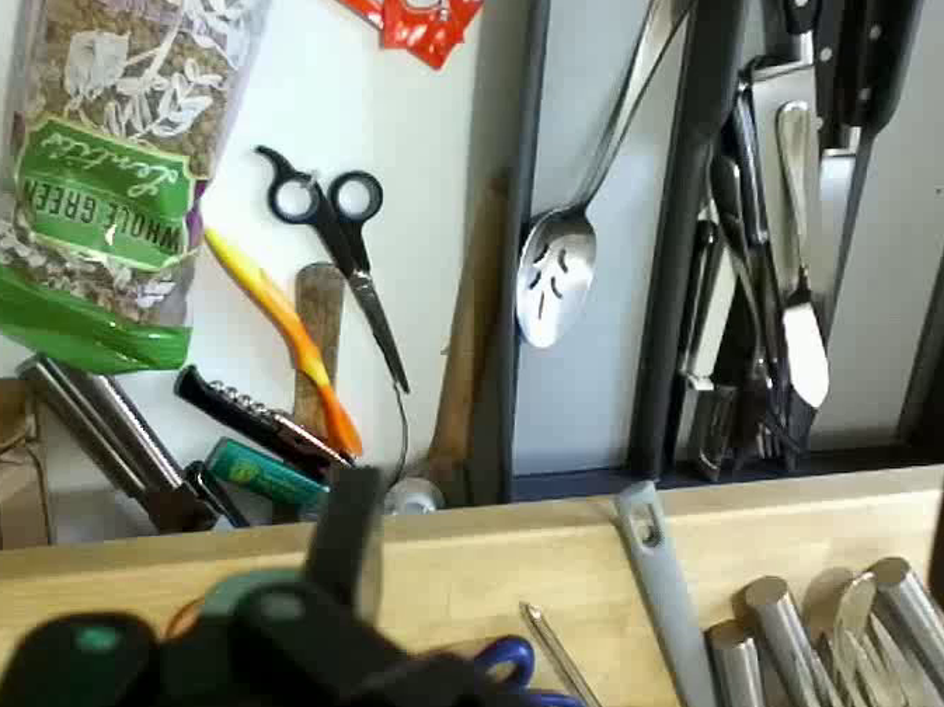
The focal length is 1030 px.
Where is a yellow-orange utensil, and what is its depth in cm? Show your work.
Location: (267, 295)
Edges: (228, 239), (361, 451)
Apparent span = √((361 - 228)² + (451 - 239)²) = 250 px
True span ≈ 15.1 cm
Depth = focal length × true span / apparent span = 1030 × 15.1 / 250 = 62.2 cm
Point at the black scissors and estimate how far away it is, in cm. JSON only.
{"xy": [335, 220], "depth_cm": 57.0}
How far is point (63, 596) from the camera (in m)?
0.424
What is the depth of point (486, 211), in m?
0.582
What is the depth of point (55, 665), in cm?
10.3
